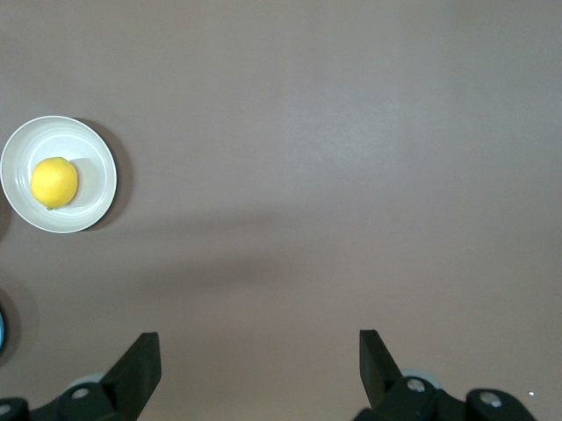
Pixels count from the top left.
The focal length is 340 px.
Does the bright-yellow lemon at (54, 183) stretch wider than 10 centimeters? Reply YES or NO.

NO

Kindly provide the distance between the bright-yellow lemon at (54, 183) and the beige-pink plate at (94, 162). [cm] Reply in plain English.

Straight line: 7.2 centimeters.

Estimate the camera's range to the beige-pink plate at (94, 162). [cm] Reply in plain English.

Depth: 58.1 centimeters.

